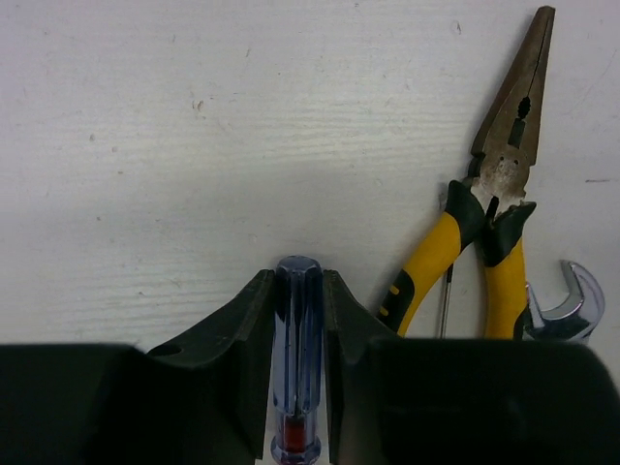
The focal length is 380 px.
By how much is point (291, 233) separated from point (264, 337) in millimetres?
70

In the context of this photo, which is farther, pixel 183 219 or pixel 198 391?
pixel 183 219

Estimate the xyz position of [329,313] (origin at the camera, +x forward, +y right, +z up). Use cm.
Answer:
(9.9, 0.5, -2.0)

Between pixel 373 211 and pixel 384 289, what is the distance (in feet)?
0.103

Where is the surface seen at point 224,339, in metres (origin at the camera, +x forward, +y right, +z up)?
(0.081, -0.019, -0.022)

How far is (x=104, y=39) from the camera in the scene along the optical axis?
0.137m

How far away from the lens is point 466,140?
0.471ft

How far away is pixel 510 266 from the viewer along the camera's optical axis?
0.139 meters

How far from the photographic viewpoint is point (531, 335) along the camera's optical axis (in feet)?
0.494

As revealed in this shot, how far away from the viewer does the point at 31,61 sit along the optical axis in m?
0.138

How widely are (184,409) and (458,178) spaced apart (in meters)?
0.132

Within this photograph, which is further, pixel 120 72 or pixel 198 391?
pixel 120 72

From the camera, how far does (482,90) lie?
0.141 meters

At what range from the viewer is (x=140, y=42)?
13.8 cm

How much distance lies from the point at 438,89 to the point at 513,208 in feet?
0.171

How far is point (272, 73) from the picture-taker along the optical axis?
14.0 centimetres

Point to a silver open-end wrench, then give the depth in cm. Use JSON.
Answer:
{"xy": [572, 305], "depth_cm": 15.2}
